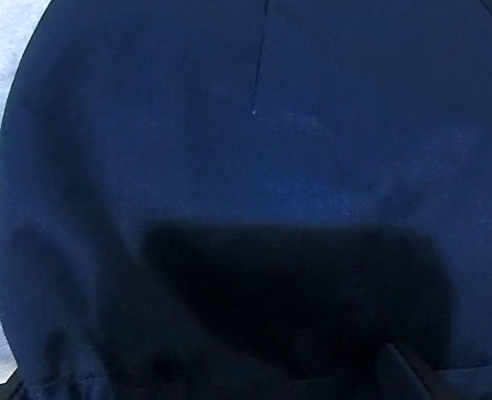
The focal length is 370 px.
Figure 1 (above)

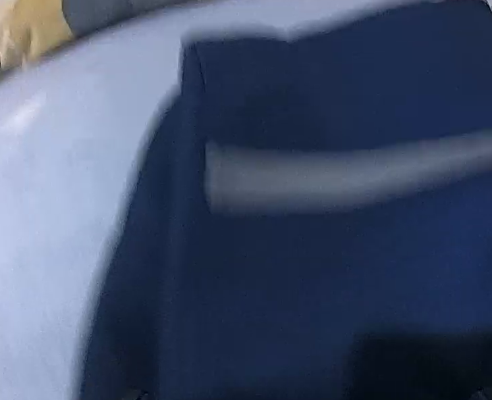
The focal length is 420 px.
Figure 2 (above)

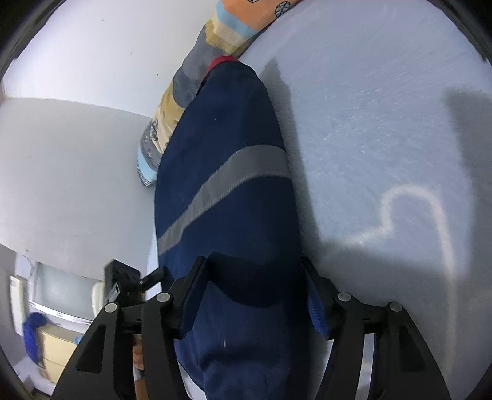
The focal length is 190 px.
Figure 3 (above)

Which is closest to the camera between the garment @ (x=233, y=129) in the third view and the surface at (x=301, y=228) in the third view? surface at (x=301, y=228) in the third view
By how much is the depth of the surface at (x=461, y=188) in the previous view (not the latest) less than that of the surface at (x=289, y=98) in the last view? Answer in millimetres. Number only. 40
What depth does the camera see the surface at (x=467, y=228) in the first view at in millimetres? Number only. 110
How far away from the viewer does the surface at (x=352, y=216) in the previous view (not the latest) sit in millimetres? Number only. 115
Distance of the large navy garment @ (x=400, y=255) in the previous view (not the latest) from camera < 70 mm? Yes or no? no
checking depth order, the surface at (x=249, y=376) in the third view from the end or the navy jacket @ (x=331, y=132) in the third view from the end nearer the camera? surface at (x=249, y=376) in the third view from the end
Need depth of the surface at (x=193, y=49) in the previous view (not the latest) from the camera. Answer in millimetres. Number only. 200
